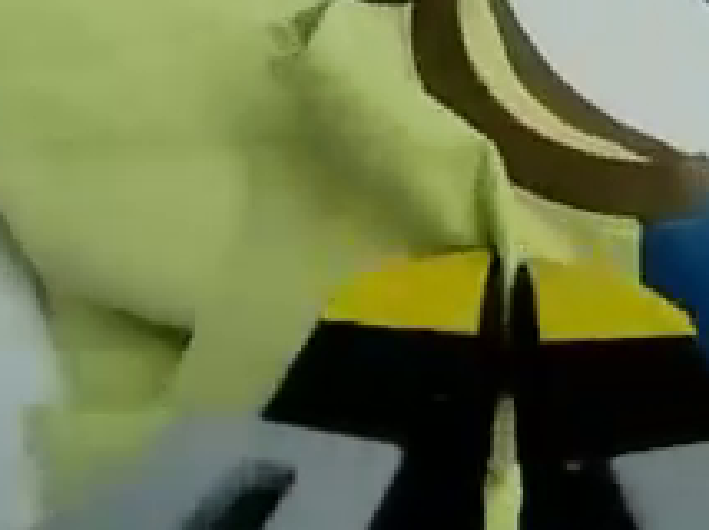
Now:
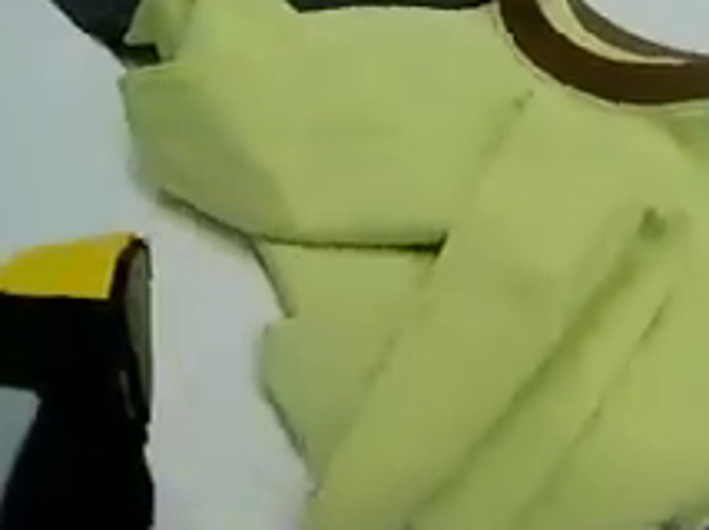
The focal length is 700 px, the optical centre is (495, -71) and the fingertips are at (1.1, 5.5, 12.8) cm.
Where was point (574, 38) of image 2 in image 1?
[492, 81]
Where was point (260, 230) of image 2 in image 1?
[45, 266]
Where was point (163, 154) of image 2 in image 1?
out of view
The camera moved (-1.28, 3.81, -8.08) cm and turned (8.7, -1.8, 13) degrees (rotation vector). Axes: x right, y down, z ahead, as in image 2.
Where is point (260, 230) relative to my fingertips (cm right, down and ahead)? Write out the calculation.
Same point in image 1: (45, 266)
Lens distortion: too large to triangulate
Depth ~ 21.5 cm
Right of the camera ~ -8.1 cm
Down from the camera ~ 10.3 cm
From the fingertips = (right, down, depth) - fingertips = (-8.1, 10.3, 21.5) - (1.1, 5.5, 12.8) = (-9.2, 4.8, 8.7) cm
Would closing now pinch that exact spot? no
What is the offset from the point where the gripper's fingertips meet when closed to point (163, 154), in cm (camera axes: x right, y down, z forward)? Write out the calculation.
Same point in image 1: out of view, so can't triangulate
Depth ~ 22.8 cm
Right of the camera ~ -12.2 cm
Down from the camera ~ 8.3 cm
From the fingertips = (right, down, depth) - fingertips = (-12.2, 8.3, 22.8) - (1.1, 5.5, 12.8) = (-13.3, 2.8, 10.0) cm
Would closing now pinch that exact spot? no
